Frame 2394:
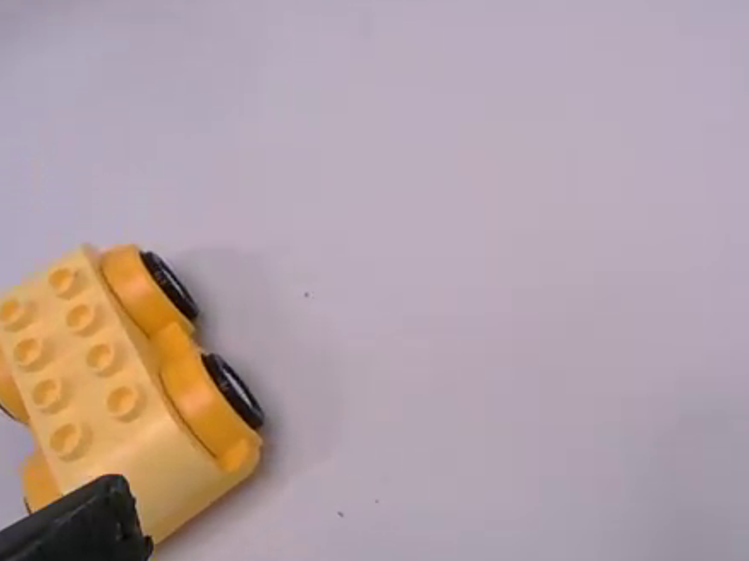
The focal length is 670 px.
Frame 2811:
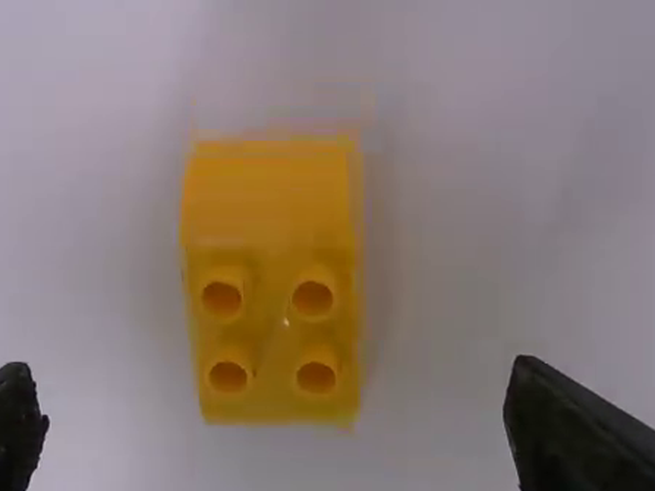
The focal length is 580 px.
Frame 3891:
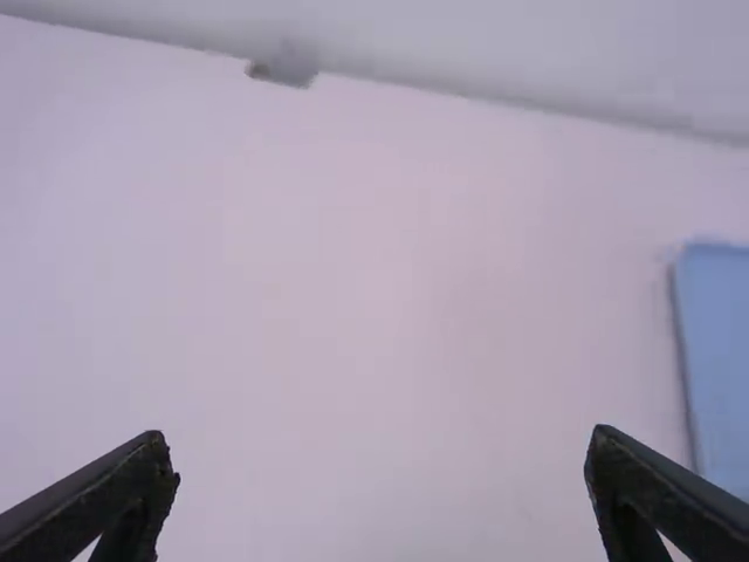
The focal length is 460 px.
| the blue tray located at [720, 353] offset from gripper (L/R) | right: 22.0 centimeters |
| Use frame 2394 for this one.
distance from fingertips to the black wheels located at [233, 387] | 11.7 centimeters |
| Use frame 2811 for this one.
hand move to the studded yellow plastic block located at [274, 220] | right: 0.0 centimeters, up: 2.4 centimeters, forward: 1.5 centimeters |
